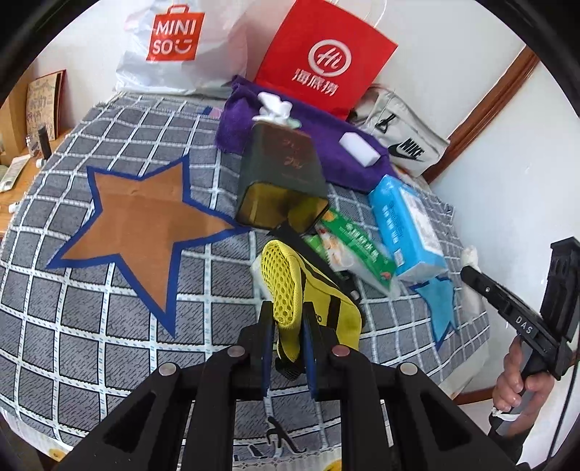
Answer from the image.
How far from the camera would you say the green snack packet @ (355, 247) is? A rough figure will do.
25 centimeters

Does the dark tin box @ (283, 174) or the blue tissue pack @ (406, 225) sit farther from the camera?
the blue tissue pack

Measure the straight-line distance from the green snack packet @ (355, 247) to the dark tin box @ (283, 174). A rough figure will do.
12 centimeters

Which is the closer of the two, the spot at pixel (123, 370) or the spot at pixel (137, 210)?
the spot at pixel (123, 370)

